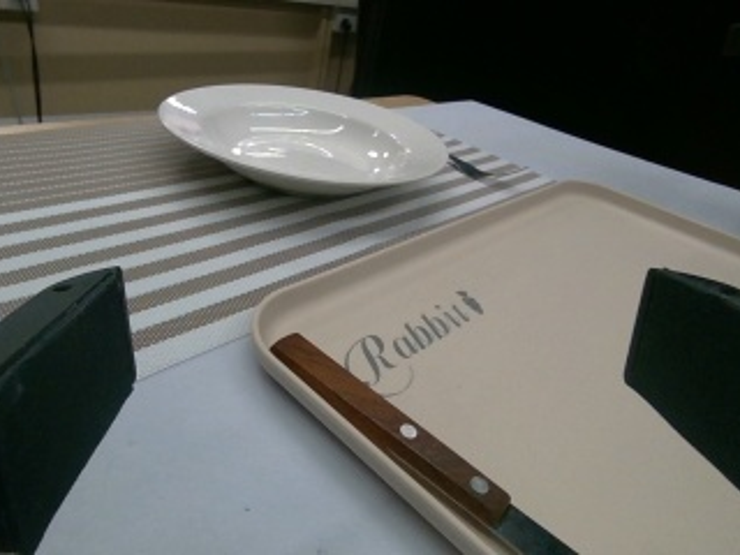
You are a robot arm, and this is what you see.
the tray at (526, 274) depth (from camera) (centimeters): 30.2
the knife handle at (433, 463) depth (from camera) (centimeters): 16.0
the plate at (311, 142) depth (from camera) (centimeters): 42.8
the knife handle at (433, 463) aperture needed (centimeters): 1.3
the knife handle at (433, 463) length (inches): 3.8
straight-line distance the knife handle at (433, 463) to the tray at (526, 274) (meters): 0.177
